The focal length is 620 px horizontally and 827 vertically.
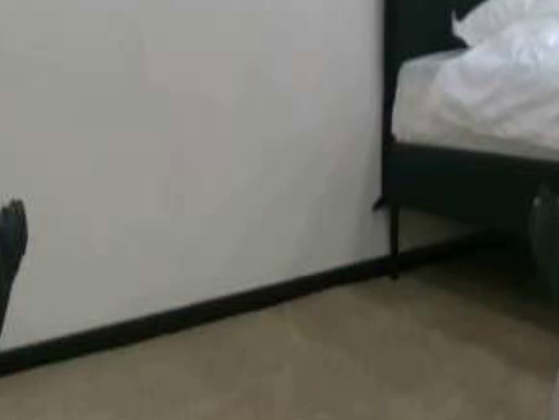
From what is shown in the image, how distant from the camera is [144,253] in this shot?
159.1 cm

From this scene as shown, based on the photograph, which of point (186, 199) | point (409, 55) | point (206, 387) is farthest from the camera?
point (409, 55)

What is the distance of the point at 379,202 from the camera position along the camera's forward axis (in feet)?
6.670

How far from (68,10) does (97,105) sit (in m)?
0.179

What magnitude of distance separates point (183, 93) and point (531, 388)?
976 mm

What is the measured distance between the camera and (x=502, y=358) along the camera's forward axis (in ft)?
4.876

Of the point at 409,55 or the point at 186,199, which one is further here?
the point at 409,55

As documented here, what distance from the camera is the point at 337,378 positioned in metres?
1.413

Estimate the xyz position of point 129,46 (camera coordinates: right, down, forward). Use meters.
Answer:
(-0.373, -0.304, 1.527)

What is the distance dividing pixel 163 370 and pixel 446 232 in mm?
1093

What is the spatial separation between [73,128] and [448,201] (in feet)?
3.373

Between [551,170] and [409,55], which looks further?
[409,55]

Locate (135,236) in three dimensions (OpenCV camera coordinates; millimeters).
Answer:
(-370, 52, 1576)

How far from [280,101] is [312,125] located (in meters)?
0.127

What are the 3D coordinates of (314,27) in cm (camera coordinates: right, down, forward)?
(10.0, -39.9, 183.7)

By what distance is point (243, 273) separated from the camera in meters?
1.758

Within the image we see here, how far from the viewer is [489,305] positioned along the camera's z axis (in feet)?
5.852

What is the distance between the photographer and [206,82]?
1654 mm

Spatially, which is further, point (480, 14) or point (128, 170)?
point (480, 14)

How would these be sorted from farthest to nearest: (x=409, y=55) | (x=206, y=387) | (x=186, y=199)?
(x=409, y=55) → (x=186, y=199) → (x=206, y=387)

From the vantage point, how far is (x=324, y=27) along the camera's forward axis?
6.097 ft

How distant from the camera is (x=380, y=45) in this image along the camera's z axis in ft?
6.501

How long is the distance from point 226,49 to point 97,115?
1.261 ft
